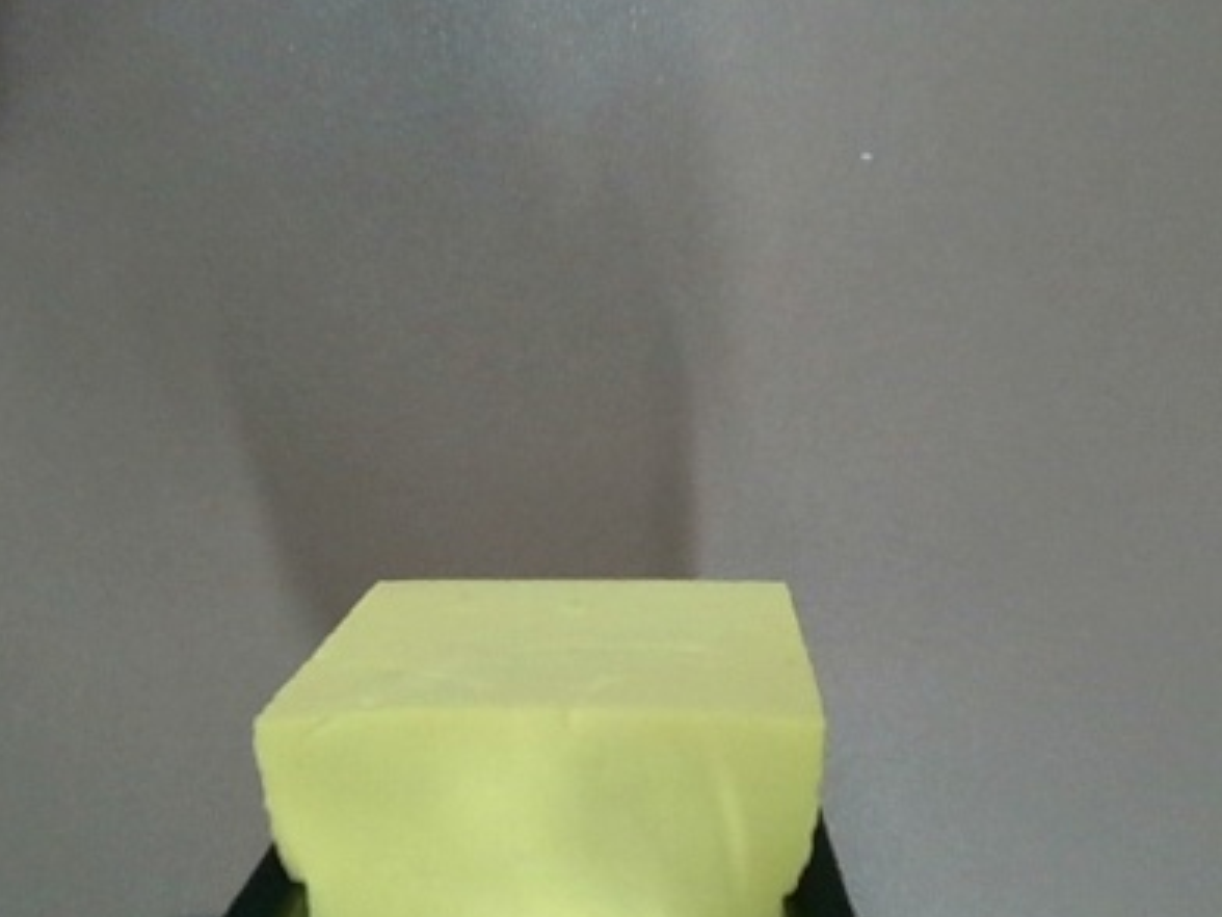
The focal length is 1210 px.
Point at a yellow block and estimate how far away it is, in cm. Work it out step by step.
Location: (543, 790)
Opposite edges: (307, 881), (793, 881)
Apparent span = 793 - 307 = 486 px
Real span ≈ 5.5 cm
Distance = focal length × real span / apparent span = 1210 × 5.5 / 486 = 13.7 cm
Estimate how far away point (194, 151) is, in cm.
21.3
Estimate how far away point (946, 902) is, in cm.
24.3
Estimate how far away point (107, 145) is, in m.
0.212
